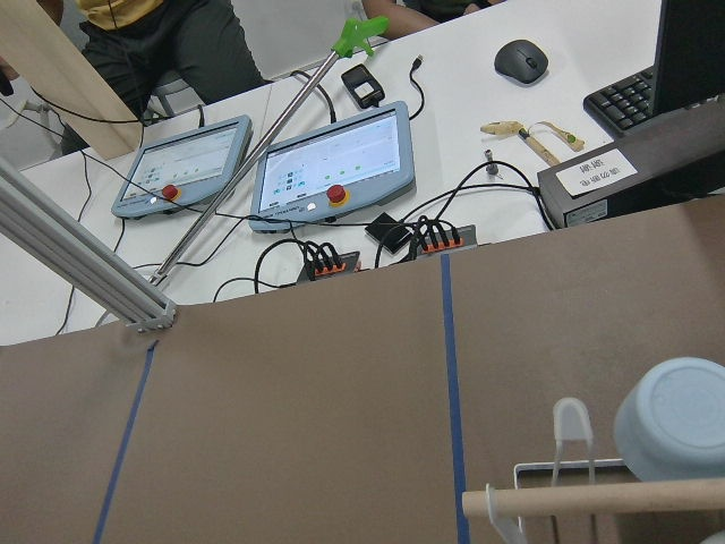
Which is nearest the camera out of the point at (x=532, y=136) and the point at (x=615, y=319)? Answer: point at (x=615, y=319)
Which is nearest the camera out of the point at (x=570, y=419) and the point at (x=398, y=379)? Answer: point at (x=570, y=419)
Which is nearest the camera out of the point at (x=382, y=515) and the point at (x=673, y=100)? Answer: point at (x=382, y=515)
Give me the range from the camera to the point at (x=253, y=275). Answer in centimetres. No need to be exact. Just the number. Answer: 86
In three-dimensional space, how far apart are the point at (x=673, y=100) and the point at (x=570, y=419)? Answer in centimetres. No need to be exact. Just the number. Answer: 42
